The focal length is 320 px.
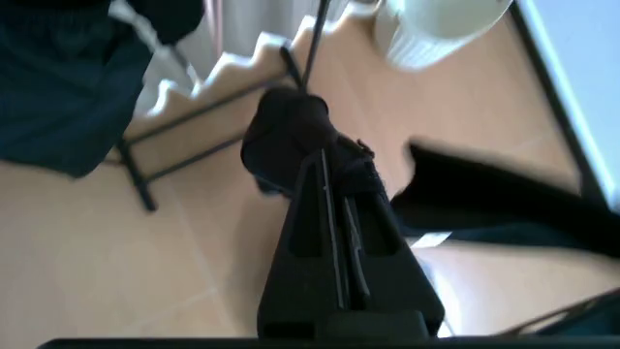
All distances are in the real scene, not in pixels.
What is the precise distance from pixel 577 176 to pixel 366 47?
3.673 feet

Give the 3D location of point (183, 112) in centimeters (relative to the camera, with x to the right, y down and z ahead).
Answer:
(-49.7, -24.8, 128.5)

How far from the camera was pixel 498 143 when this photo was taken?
140.5 cm

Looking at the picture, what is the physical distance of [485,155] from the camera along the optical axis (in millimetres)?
1390

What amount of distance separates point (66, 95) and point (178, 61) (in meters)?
0.699

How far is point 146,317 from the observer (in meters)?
1.214

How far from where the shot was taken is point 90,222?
1.219m

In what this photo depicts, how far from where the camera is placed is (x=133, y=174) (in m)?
1.226

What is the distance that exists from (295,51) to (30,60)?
3.673 feet

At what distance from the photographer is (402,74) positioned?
1.385 metres

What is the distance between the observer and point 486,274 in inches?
53.29

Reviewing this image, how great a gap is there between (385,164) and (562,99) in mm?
833

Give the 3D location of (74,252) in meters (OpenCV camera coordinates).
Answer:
(-0.888, 0.300, 1.205)

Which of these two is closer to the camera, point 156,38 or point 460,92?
point 156,38

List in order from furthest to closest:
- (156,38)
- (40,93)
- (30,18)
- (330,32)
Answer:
(330,32) > (156,38) > (40,93) > (30,18)

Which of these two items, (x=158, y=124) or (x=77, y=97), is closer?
(x=77, y=97)

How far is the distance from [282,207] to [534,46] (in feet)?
4.309

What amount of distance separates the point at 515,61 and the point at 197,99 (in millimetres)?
1433

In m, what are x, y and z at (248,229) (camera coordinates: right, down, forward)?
(-0.232, 0.221, 1.277)

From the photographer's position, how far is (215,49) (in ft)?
3.868

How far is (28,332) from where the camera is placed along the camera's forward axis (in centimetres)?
116.9

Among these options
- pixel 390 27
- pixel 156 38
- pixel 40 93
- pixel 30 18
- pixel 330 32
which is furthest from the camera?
pixel 330 32
